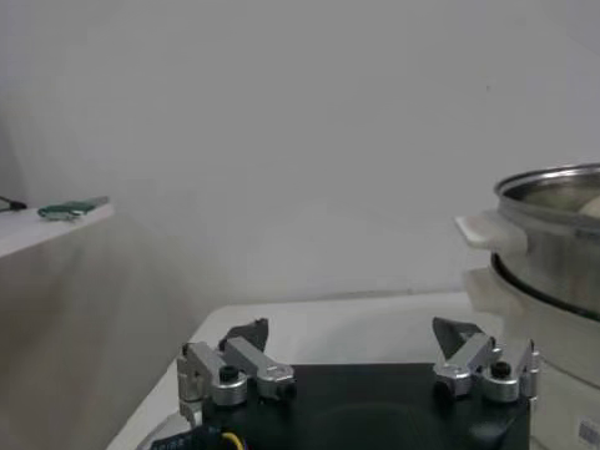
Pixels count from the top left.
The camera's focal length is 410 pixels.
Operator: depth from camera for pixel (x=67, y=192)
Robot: ~29.3 inches
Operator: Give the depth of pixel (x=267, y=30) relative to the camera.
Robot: ~24.7 inches
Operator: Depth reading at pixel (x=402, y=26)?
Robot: ~23.4 inches
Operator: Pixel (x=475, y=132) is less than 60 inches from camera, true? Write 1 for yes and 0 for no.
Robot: 1
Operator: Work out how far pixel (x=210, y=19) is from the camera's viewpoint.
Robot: ~25.1 inches
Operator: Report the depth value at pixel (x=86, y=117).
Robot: ~27.8 inches
